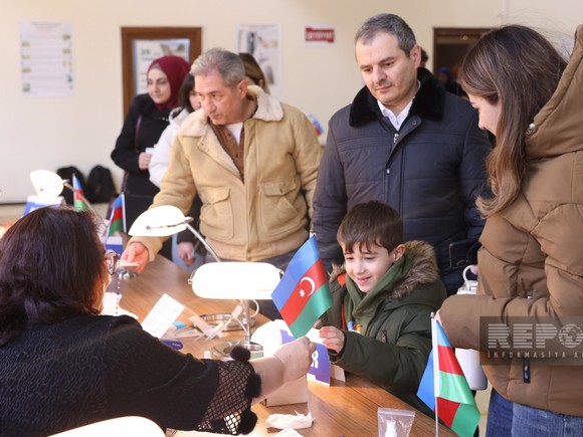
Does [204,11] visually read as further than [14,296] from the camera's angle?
Yes

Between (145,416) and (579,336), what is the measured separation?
2.90 ft

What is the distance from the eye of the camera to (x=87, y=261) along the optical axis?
5.91 ft

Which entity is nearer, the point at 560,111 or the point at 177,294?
the point at 560,111

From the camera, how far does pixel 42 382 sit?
5.54ft

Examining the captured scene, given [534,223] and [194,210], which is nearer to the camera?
[534,223]

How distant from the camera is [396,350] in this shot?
237cm

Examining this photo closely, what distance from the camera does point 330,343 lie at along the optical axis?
7.59ft

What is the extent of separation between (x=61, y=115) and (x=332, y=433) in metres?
9.44

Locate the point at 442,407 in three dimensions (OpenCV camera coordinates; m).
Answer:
(0.34, 0.43, 1.99)

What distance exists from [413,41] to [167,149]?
83.1 inches

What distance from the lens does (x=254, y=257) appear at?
360 centimetres

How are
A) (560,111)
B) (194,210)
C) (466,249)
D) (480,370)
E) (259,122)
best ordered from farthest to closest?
(194,210)
(259,122)
(466,249)
(480,370)
(560,111)

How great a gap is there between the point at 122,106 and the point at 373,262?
895cm

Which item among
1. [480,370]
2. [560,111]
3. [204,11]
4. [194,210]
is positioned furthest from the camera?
[204,11]

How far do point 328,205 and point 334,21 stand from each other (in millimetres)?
9137

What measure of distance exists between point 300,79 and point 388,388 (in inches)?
384

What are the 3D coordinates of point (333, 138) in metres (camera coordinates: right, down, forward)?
(0.15, -0.29, 3.15)

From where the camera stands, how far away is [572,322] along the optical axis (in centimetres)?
174

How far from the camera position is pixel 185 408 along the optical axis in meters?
1.76

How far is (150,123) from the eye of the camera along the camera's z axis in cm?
566

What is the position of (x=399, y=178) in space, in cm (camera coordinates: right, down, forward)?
(37, -14, 298)

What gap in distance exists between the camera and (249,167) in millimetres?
3532
